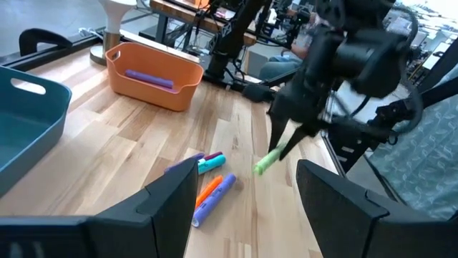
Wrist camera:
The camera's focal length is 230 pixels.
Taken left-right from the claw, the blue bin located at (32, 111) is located 32.4 centimeters to the left.
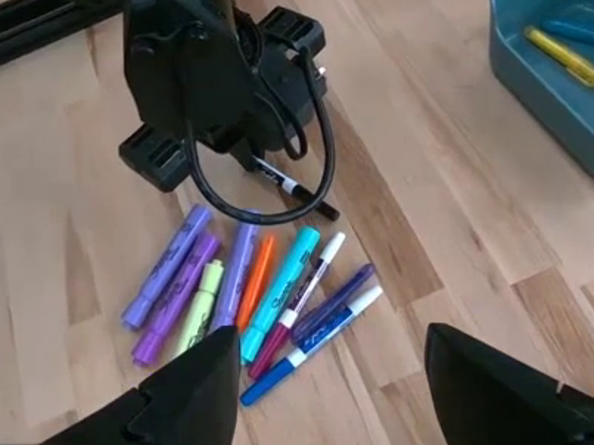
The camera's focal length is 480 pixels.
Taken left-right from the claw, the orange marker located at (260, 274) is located 3.8 centimeters to the left.
